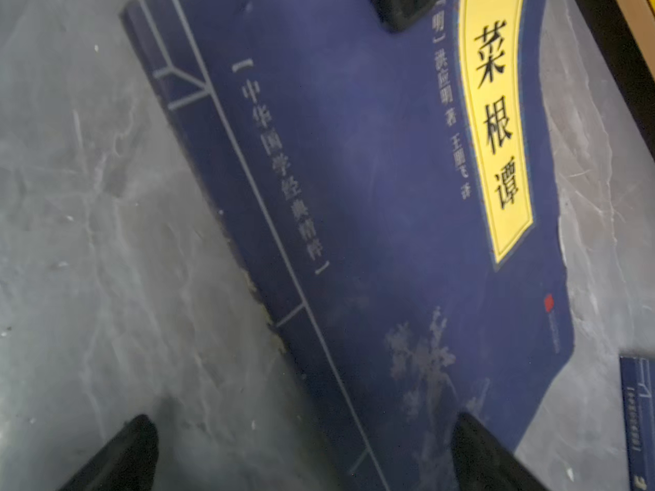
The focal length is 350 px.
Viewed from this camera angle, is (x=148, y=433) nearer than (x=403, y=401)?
Yes

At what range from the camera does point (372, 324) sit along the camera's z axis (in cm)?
10.5

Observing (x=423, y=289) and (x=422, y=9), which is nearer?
(x=422, y=9)

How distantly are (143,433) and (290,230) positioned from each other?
0.056 m

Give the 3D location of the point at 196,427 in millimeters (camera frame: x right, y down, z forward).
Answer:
(-41, 53, 108)

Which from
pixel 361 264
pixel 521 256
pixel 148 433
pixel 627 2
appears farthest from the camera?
pixel 627 2

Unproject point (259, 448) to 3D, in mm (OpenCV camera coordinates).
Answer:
(-23, 63, 117)

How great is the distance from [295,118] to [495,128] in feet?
0.291

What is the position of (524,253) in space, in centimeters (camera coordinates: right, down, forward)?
(8.7, 0.3, 16.4)

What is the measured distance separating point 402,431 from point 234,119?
3.98 inches

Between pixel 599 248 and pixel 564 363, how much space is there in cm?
8.6

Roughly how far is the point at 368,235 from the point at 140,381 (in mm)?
79

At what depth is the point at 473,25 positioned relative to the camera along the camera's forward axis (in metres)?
0.116

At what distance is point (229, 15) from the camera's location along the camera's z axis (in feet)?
0.237

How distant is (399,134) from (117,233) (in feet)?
0.298

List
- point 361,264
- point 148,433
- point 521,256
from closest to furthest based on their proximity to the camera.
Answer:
point 148,433
point 361,264
point 521,256

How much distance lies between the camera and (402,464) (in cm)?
11.8

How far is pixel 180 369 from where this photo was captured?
0.108m

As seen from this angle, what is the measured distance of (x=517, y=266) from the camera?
16.1 centimetres

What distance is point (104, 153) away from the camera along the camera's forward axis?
0.103 m

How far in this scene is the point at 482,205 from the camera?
0.457ft

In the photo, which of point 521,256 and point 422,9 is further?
point 521,256

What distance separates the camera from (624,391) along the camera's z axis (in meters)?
0.228
